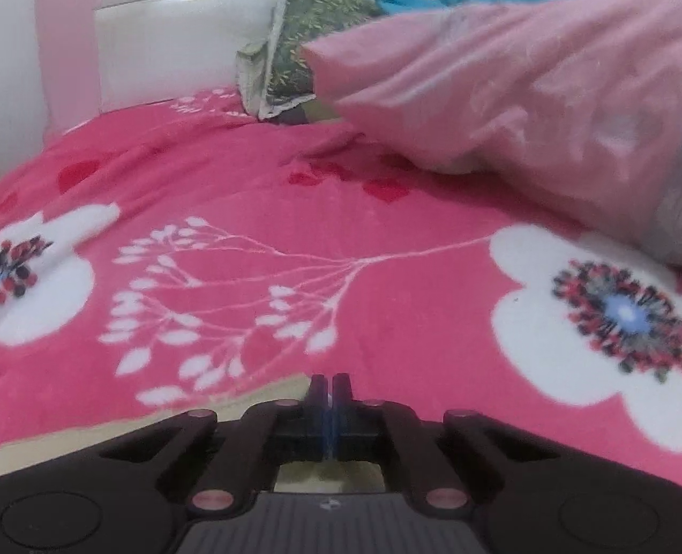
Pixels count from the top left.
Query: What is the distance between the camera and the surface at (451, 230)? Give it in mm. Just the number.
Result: 328
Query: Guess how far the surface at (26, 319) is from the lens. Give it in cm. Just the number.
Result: 20.9
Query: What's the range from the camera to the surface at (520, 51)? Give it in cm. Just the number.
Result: 25.4
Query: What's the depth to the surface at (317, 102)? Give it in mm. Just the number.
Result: 498
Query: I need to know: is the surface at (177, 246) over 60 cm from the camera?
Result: No.
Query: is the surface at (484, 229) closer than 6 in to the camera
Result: No.
